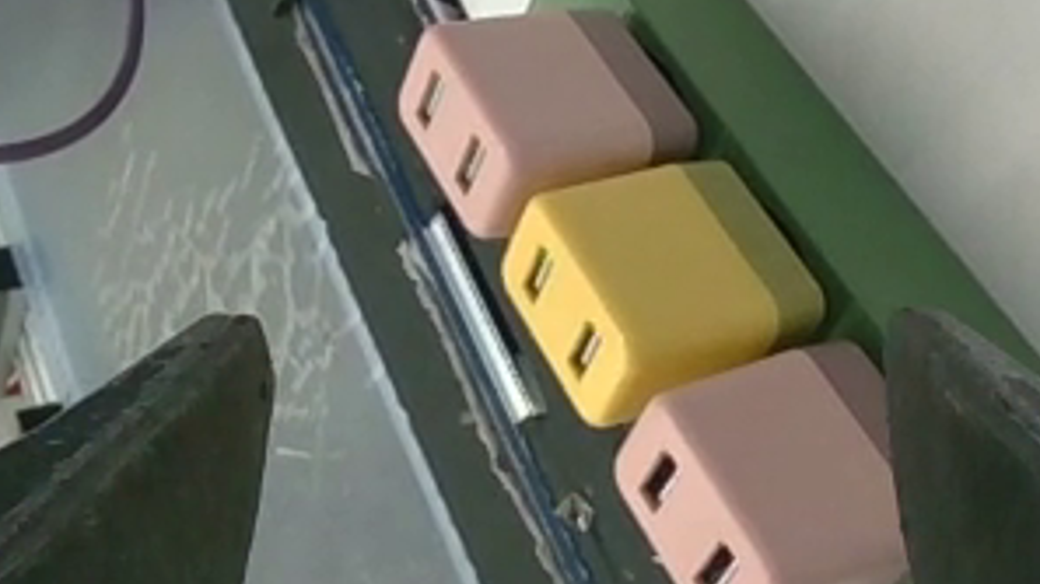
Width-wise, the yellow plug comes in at 4.8 centimeters.
